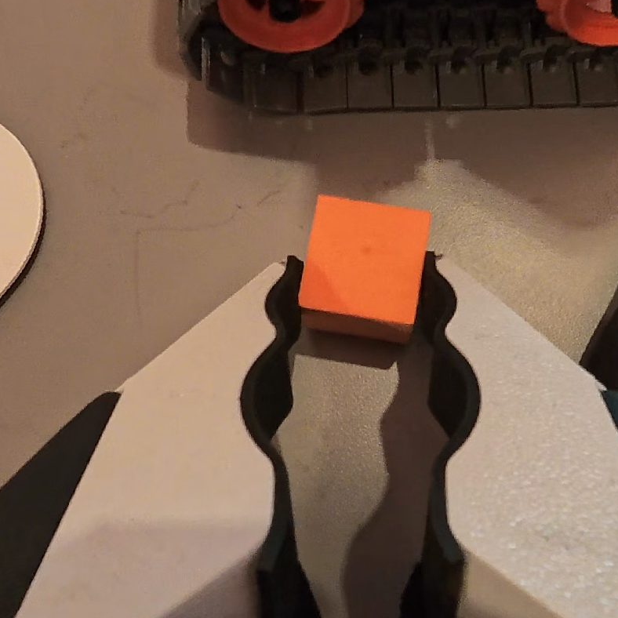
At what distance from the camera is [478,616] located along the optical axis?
0.220ft

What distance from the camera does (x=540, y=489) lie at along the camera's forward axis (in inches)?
2.94

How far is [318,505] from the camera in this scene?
5.74 inches

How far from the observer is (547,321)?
15.0 centimetres

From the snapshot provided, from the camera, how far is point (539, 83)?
16.3cm

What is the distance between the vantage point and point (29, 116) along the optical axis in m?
0.18
